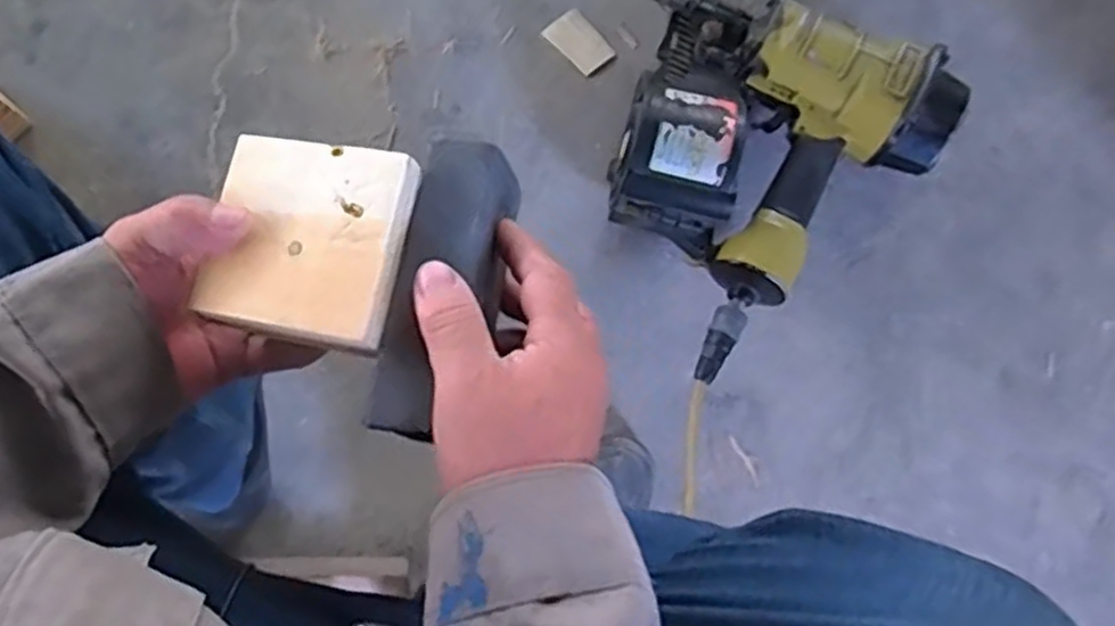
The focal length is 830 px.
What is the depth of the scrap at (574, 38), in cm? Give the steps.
Edge pixels: (556, 18), (603, 67)
Real size: about 7.5 cm
Apparent size = sqrt((603 - 556)^2 + (67 - 18)^2) = 68 px
Distance = focal length * real size / apparent size = 830 * 7.5 / 68 = 91.5 cm
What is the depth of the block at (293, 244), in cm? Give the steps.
Edge pixels: (329, 144), (281, 339)
Real size: about 9.5 cm
Apparent size = sqrt((329 - 281)^2 + (339 - 144)^2) = 201 px
Distance = focal length * real size / apparent size = 830 * 9.5 / 201 = 39.2 cm
